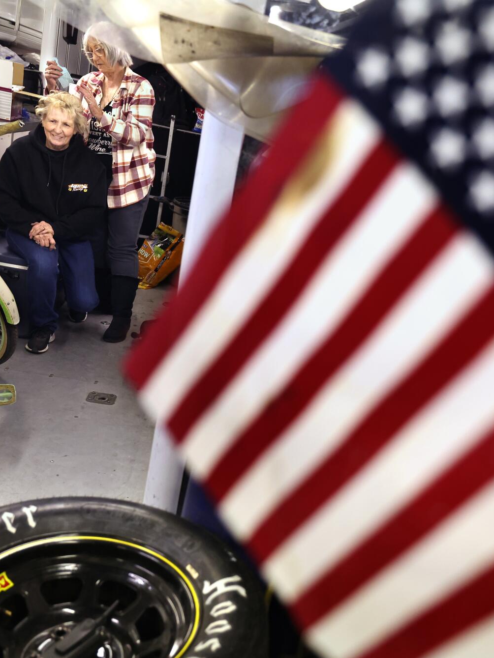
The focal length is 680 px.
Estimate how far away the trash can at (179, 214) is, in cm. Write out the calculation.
Endpoints: (183, 197), (183, 234)
True size ~ 33.4 cm
Size in the image = 234 - 197 = 37 px
Distance from the camera = focal length * true size / size in the image = 680 * 33.4 / 37 = 613.8 cm
